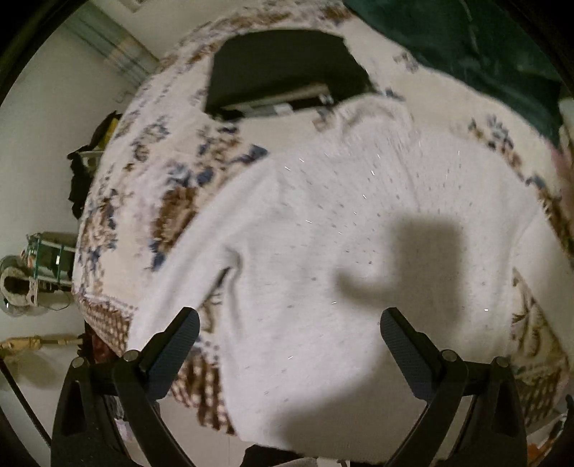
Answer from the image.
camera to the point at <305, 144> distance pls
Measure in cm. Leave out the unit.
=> 31.9
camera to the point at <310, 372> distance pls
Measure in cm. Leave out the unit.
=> 24.0
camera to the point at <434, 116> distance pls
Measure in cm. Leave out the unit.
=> 26.1
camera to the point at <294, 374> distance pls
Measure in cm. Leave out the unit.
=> 24.5
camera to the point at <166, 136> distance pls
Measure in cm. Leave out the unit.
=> 45.2
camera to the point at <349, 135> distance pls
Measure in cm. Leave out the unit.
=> 29.5
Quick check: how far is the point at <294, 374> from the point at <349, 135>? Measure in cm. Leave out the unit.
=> 34.3
